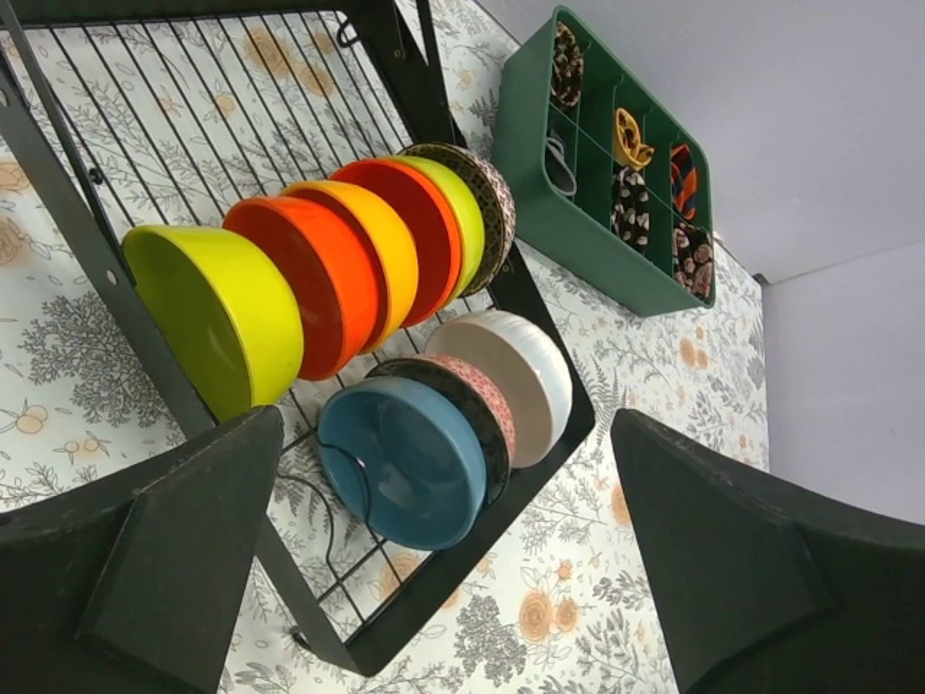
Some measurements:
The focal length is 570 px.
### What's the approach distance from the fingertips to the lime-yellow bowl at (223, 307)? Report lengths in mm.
roughly 91 millimeters

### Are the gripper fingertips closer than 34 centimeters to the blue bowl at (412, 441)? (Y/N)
Y

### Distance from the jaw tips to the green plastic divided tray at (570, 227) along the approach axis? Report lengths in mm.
roughly 353 millimeters

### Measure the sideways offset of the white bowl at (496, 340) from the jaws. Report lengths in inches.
right by 1.2 inches

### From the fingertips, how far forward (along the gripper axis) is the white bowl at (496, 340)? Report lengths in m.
roughly 0.162 meters

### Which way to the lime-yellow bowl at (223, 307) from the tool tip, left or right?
left

